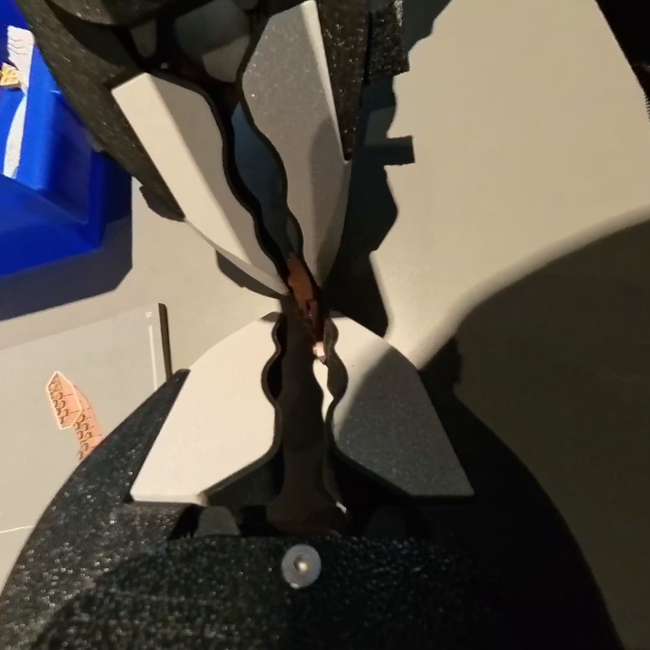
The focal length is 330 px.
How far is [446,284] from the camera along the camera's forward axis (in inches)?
5.92

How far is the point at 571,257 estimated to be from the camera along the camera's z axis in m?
0.146

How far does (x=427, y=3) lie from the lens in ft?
0.667

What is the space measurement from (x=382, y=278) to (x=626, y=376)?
99 mm

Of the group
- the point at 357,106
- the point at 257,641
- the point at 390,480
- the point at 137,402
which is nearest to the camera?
the point at 257,641

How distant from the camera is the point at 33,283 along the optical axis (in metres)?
0.189

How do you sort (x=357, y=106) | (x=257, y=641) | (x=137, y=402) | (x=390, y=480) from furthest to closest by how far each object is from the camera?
(x=137, y=402)
(x=357, y=106)
(x=390, y=480)
(x=257, y=641)

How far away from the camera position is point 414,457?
6.9 cm

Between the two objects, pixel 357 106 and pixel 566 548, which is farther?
pixel 357 106

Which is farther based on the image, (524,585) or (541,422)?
(541,422)

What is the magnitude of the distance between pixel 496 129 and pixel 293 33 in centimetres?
11.8

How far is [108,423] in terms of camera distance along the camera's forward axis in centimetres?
15.0

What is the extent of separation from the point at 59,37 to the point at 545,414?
0.198 m

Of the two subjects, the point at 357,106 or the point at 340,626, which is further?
the point at 357,106

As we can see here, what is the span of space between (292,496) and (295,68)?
0.494 feet

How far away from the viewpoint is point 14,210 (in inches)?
5.66

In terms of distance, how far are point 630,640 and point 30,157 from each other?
11.44 inches

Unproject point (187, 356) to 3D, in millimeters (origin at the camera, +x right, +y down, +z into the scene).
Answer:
(-69, 16, 159)

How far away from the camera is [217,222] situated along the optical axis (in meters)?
0.124

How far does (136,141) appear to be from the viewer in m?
0.108

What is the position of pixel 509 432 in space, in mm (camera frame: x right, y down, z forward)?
(70, 42, 128)

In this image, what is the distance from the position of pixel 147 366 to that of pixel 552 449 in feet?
0.581

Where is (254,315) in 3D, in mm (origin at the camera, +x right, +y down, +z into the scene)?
(-36, -4, 160)
